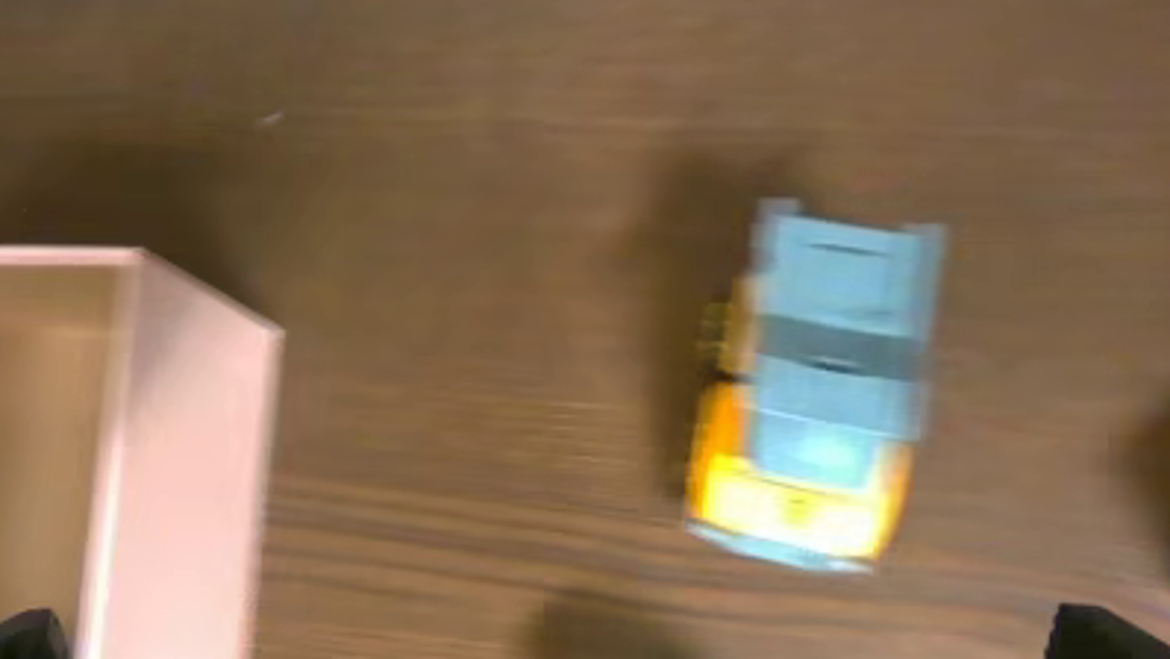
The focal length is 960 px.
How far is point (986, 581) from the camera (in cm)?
31.7
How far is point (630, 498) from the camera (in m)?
0.335
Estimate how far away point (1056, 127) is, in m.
0.351
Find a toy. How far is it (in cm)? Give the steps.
Pixel: (809, 430)
Opposite edges: (781, 561), (841, 225)
Size in pixels = sqrt((841 - 781)^2 + (561 - 225)^2) = 341 px
Real size ≈ 10.5 cm
Distance = focal length * real size / size in pixels = 960 * 10.5 / 341 = 29.6 cm
